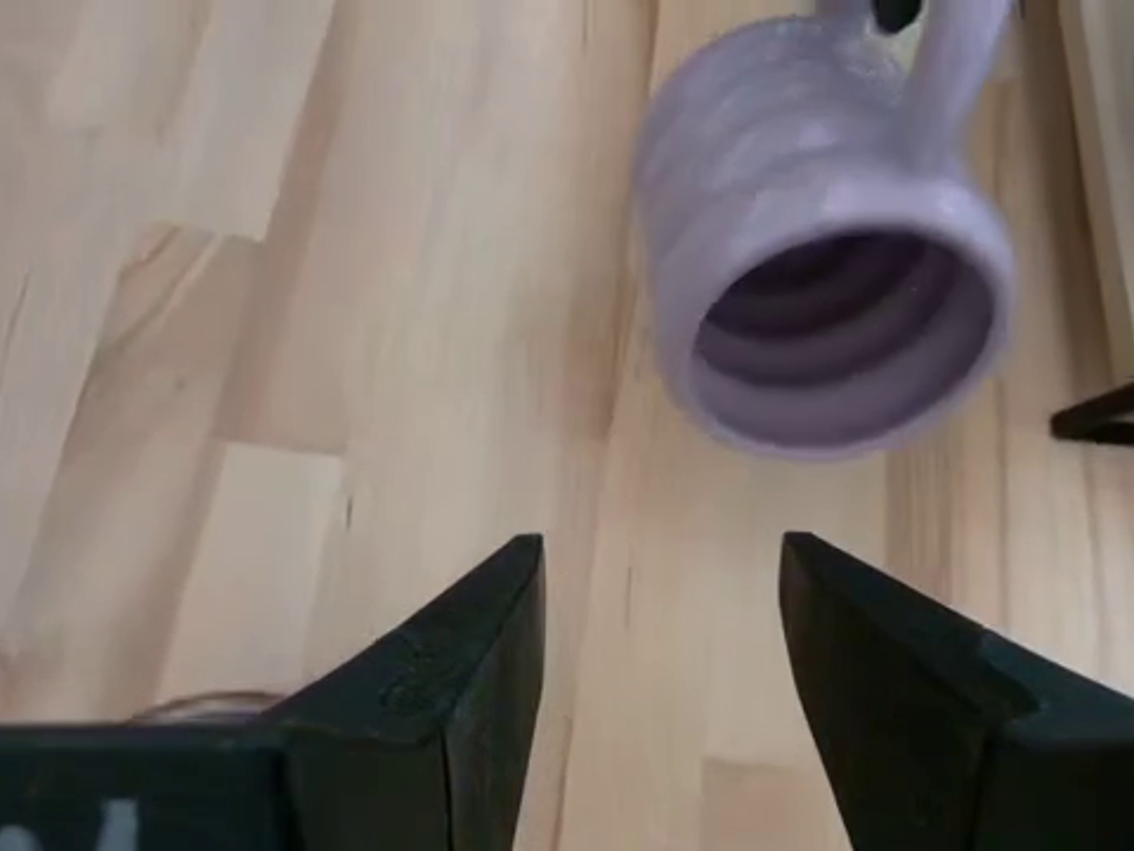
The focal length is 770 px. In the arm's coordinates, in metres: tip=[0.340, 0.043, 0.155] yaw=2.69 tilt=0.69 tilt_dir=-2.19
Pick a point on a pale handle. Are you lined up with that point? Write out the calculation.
Pale handle: pixel (922, 117)
Going straight down, the gripper lands at: (560, 633)
Offset right in the picture ≈ 0.058 m
Offset up in the picture ≈ 0.094 m
Picture right, in the arm's axes = (cos(yaw), sin(yaw)) = (cos(2.69), sin(2.69)) = (-0.900, 0.436)
Picture up, in the arm's axes = (-sin(yaw), cos(yaw)) = (-0.436, -0.900)
Move = offset right × picture right + offset up × picture up = 0.058 × (-0.900, 0.436) + 0.094 × (-0.436, -0.900) = (-0.093, -0.059) m
Target = tip + move = (0.340, 0.043) + (-0.093, -0.059) = (0.247, -0.016) m
Distance to move = √((-0.093)² + (-0.059)²) = 0.110 m
Lined up (within 0.02 m)? 0.110 ≥ 0.02, so no
